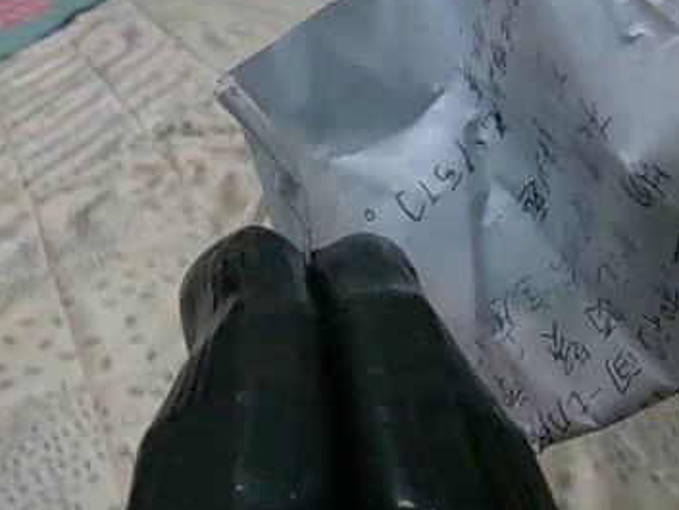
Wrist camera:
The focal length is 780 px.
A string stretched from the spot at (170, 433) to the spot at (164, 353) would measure 12 in.
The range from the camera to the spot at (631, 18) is 4 in.
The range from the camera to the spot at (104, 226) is 18 in.
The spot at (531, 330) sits 5 in from the camera.
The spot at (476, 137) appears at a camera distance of 5 in.
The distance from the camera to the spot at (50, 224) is 18 in.
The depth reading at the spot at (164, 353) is 14 in.
